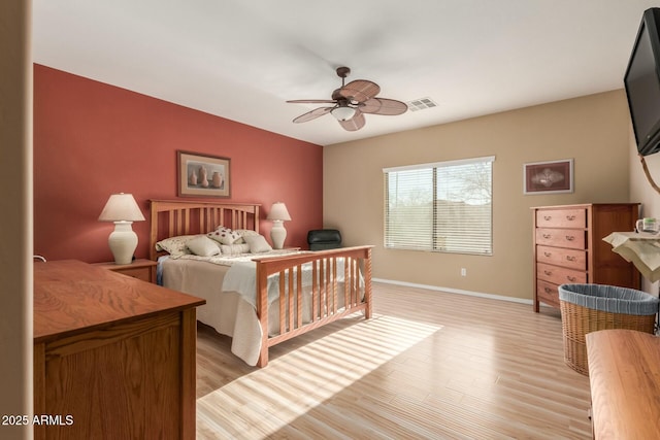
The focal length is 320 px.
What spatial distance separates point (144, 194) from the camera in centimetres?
362

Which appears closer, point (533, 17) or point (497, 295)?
point (533, 17)

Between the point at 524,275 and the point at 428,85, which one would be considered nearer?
the point at 428,85

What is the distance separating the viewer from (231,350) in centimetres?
259

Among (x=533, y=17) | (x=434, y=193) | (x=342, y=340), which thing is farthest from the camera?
(x=434, y=193)

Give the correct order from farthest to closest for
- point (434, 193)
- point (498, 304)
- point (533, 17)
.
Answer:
point (434, 193) → point (498, 304) → point (533, 17)

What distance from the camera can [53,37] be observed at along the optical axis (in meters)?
2.46

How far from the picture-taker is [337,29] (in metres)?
2.34

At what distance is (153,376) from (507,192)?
4.40 m

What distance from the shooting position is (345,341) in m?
2.85

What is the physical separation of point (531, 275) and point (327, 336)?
2794 millimetres

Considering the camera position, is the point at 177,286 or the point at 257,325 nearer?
the point at 257,325

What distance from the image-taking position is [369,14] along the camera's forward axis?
218 centimetres

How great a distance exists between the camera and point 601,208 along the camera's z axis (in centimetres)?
300

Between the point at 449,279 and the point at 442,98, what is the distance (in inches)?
100

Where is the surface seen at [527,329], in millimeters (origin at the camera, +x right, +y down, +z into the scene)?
(1943, 1075, 3125)

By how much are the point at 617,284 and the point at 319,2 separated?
351 cm

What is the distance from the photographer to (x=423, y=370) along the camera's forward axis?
2312 millimetres

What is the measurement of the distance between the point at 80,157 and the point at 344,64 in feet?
8.91

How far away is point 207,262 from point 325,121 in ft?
8.61

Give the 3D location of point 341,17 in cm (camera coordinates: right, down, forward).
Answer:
(8, -141, 220)

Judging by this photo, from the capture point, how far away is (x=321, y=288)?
9.64 ft

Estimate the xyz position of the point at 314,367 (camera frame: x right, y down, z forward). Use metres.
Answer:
(-0.12, 1.10, 2.37)
